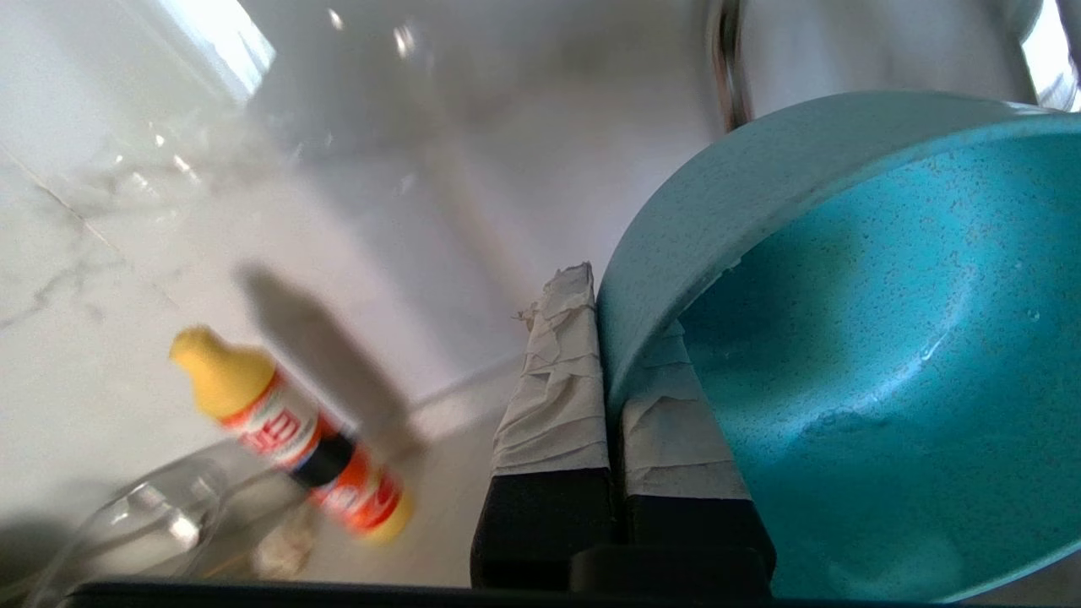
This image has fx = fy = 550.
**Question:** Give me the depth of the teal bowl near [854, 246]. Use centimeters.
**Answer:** 16.2 centimeters

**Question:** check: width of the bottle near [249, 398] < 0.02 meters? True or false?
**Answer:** false

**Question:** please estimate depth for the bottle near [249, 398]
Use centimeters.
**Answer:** 35.4 centimeters

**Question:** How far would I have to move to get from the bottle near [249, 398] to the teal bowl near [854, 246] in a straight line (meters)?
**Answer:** 0.350 meters

